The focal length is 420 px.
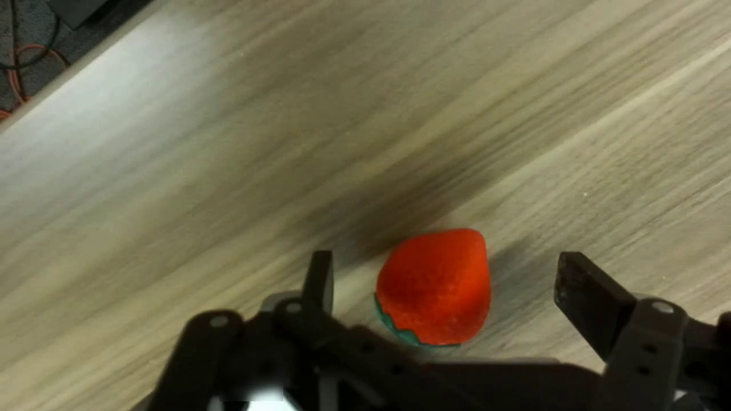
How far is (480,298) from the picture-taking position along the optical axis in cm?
15.4

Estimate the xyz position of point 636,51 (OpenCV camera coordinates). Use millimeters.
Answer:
(104, -60, 162)

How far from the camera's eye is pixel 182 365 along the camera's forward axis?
9.2 centimetres

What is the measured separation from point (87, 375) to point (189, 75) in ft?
0.46

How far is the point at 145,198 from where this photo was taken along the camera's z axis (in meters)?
0.15

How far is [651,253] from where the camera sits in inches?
8.10

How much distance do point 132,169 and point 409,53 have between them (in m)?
0.11

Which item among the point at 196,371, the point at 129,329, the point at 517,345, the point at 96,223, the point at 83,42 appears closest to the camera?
the point at 196,371

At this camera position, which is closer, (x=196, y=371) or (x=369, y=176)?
(x=196, y=371)

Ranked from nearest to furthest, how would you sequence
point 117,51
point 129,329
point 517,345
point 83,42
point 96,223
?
point 117,51 < point 96,223 < point 129,329 < point 517,345 < point 83,42

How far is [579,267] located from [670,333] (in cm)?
4.1

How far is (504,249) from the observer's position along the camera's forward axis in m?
0.19

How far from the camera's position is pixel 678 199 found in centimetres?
19.5

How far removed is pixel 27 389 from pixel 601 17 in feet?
0.91

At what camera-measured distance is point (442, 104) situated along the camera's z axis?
0.16 metres

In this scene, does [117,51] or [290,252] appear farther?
[290,252]

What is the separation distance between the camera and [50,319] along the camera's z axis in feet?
0.56

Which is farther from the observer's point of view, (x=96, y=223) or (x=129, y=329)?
(x=129, y=329)

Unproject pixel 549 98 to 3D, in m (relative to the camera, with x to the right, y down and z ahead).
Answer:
(0.071, -0.043, 0.164)

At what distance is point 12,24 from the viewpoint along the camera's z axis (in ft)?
3.34

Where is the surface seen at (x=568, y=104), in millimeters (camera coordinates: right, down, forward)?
(80, -41, 166)

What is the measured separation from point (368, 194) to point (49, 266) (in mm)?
125

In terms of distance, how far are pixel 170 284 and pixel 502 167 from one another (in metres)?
0.14
